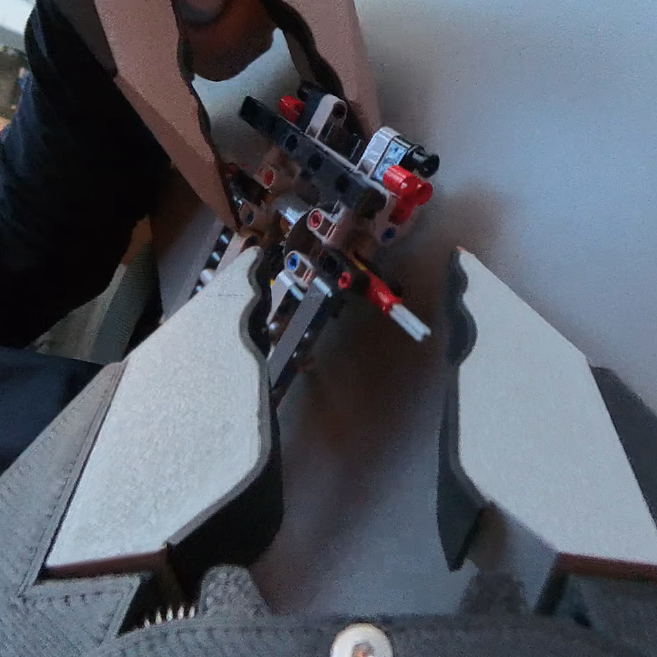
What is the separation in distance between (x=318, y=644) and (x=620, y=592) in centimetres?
3.5

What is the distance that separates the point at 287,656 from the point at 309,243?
135 millimetres

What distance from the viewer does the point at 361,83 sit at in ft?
0.591

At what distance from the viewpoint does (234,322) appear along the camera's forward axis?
0.105m

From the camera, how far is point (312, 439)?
219 millimetres

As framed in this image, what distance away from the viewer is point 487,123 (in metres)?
0.163

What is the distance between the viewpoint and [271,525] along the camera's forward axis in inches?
3.08

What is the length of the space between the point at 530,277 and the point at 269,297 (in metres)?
0.074

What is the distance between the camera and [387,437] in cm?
18.2

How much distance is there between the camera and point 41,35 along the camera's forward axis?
29.0 centimetres

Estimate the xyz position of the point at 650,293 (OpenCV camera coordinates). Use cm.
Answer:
(7.6, -0.8, 11.6)

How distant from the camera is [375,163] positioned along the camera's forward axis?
157 mm

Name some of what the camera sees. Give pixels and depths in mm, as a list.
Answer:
- model (324, 181): 156 mm

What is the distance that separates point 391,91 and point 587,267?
0.120 m

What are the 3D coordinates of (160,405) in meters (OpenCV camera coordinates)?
(-0.027, 0.012, 0.086)
